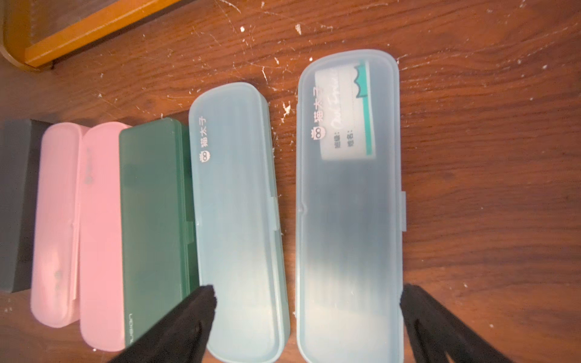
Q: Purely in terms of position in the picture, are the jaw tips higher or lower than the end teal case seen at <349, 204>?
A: In the picture, the jaw tips appear lower than the end teal case seen at <349, 204>.
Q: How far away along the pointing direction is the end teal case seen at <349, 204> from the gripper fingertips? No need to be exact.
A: Around 0.06 m forward.
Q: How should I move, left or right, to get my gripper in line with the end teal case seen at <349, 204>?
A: That's right.
